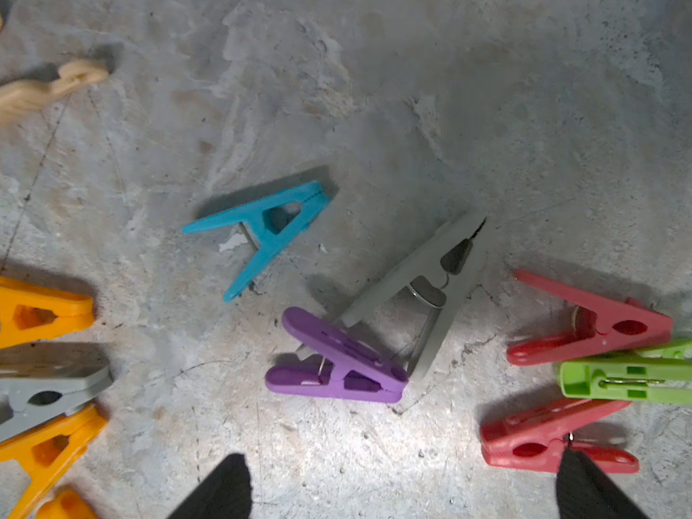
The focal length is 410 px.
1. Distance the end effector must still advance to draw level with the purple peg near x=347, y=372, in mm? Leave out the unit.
43
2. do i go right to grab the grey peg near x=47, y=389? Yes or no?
No.
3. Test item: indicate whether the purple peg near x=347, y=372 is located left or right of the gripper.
left
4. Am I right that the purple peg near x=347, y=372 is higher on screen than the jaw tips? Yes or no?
Yes.
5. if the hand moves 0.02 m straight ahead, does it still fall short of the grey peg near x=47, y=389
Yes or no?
Yes.
